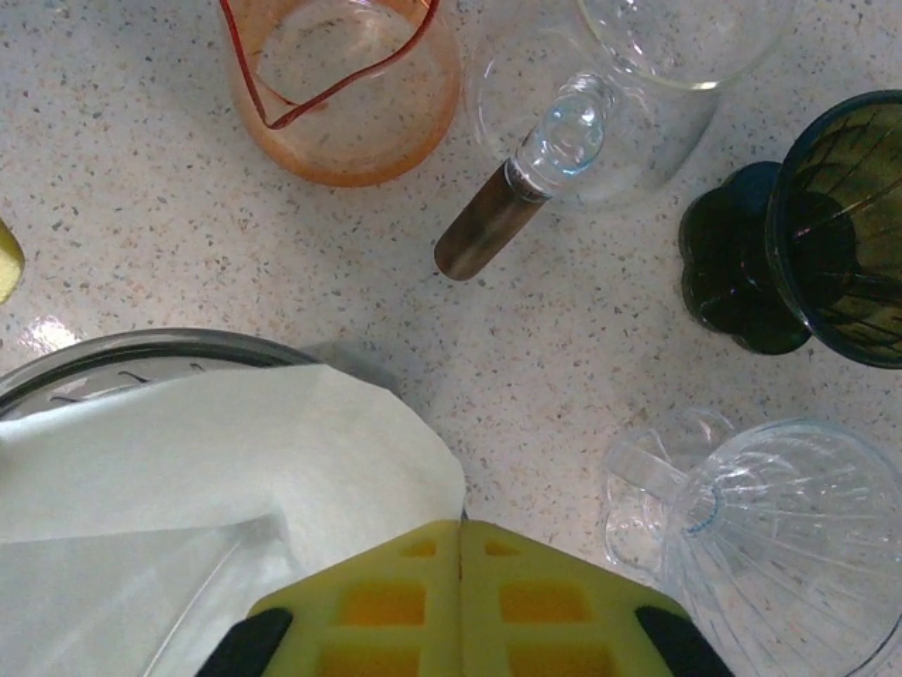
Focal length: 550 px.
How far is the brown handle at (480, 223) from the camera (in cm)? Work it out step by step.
Real span ≈ 2.1 cm
Endpoints: (464, 208), (504, 246)
Span in pixels = √((504 - 464)² + (246 - 208)²) = 55 px
Distance from the camera = focal length · real span / span in pixels = 550 · 2.1 / 55 = 21.0 cm
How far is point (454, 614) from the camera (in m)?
0.06
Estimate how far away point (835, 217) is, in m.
0.26
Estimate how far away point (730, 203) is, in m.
0.28
